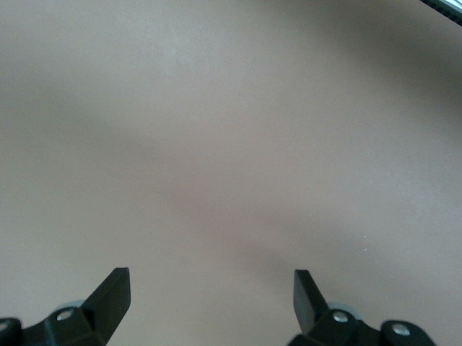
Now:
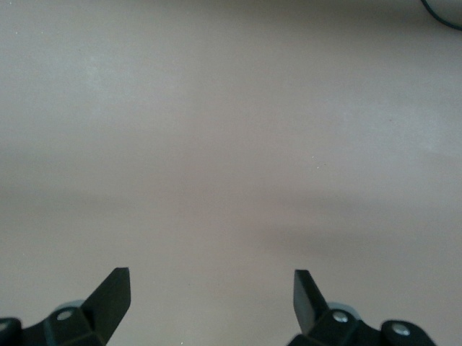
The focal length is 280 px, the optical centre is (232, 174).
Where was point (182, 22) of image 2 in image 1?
[286, 38]
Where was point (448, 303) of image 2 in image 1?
out of view
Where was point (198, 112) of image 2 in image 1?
[263, 139]
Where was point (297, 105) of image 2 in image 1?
[372, 176]
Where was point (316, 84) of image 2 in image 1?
[404, 162]
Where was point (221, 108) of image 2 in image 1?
[288, 145]
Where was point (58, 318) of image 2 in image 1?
on the gripper
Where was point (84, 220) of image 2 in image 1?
[97, 200]
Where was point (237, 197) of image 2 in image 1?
[264, 245]
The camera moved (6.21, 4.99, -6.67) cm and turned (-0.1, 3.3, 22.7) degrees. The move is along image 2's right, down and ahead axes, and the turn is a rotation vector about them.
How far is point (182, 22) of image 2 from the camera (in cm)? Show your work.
Same point in image 1: (286, 38)
Lens distortion: small
With the camera's turn undone = (286, 38) rotated by (0.1, -3.3, -22.7) degrees = (214, 31)
Parallax in x = 214 - 182 = 32 px
Pixels from centre = 214 - 232 = -18 px
Depth = (focal length * move right - pixels from centre * move ahead) / parallax = (280 * 6.21 - (-18) * (-6.67)) / 32 = (1738.8 - 120.06) / 32 = 1618.74 / 32 = 50.6 cm
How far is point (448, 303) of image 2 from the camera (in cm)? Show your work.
Same point in image 1: out of view, so can't triangulate
Depth ≈ 59.8 cm
